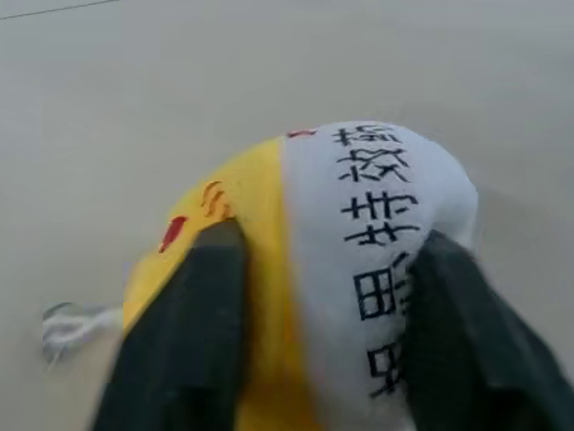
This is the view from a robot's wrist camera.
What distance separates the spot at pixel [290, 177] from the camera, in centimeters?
Approx. 9.0 centimeters
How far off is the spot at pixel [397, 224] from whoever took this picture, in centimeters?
Approx. 8.2 centimeters
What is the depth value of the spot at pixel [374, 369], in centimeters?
Approx. 7.8 centimeters
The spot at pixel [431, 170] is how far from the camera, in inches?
Approx. 3.6 inches
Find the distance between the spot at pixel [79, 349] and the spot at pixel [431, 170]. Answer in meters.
Approx. 0.093 meters
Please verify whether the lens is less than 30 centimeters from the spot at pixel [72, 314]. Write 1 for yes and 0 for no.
1
